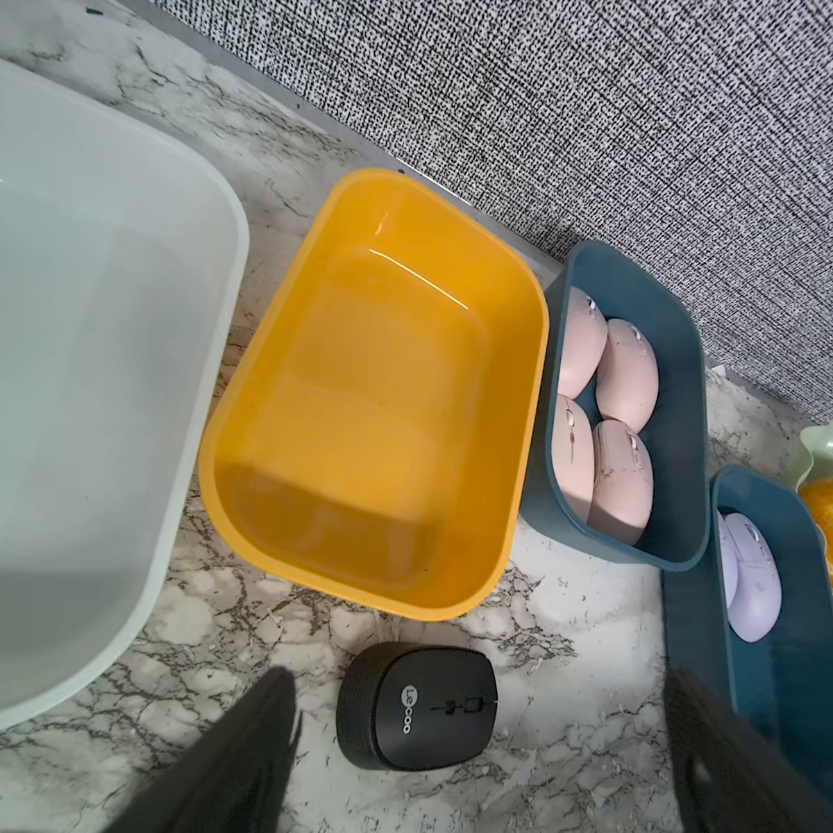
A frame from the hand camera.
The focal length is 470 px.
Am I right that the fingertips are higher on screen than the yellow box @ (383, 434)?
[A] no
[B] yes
[A] no
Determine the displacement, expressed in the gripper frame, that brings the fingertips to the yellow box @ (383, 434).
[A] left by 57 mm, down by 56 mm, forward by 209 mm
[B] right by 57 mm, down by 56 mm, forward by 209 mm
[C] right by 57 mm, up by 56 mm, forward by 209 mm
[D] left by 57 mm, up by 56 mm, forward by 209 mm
[A] left by 57 mm, down by 56 mm, forward by 209 mm
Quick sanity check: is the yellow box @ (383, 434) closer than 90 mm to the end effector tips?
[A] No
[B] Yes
[A] No
